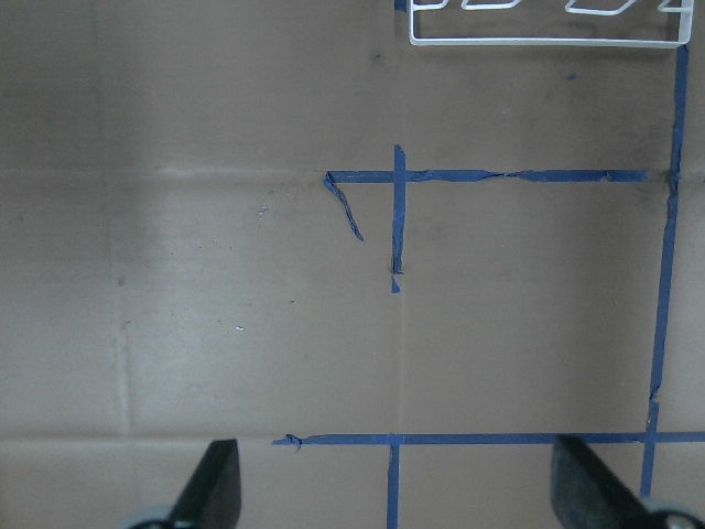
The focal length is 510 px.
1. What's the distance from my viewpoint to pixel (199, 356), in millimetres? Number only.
461
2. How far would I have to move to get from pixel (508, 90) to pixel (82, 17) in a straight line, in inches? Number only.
14.1
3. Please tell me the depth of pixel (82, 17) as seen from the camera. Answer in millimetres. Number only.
418
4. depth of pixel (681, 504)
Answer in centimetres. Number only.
48.6
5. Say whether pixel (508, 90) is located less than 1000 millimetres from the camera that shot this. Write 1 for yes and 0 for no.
1
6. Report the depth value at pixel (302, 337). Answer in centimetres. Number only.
46.0
